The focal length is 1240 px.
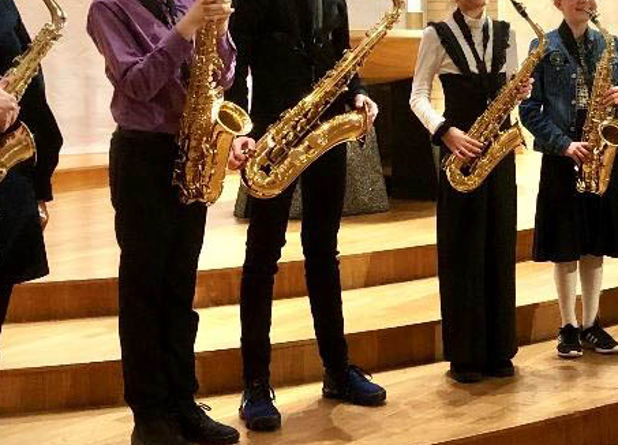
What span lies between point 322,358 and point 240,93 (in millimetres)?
932

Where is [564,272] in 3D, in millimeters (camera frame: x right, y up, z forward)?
(952, -186, 4599)

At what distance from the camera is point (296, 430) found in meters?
3.84

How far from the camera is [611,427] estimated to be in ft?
13.5

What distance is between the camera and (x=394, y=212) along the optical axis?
6367mm

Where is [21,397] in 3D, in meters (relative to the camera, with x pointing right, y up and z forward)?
(-0.92, -0.56, 4.04)

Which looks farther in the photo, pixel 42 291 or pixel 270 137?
pixel 42 291

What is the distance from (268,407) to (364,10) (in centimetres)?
542

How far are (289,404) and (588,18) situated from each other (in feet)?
5.79

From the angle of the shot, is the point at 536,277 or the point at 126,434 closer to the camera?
the point at 126,434

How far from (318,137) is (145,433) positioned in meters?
1.00

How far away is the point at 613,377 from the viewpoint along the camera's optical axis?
14.5 feet

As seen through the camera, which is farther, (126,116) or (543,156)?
(543,156)

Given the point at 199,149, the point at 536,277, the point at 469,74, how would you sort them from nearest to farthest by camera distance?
the point at 199,149 → the point at 469,74 → the point at 536,277

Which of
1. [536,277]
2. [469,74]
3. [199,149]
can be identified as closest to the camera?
[199,149]

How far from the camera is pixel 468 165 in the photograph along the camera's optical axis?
4.20 meters

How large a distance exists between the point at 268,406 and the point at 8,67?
1.37 meters

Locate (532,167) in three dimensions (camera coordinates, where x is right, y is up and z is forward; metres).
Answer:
(1.57, 0.39, 8.61)

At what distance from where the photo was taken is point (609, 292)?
5.26m

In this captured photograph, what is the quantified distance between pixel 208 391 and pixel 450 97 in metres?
1.30

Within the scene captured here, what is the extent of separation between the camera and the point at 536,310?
16.3 feet

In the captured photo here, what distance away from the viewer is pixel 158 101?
3411 mm

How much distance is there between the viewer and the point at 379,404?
406 centimetres
